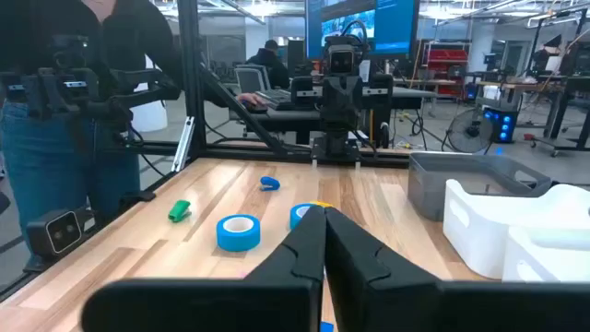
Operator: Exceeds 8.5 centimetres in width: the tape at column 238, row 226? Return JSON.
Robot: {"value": false}
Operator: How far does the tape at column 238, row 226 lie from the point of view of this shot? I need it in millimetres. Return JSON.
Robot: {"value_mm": 434}
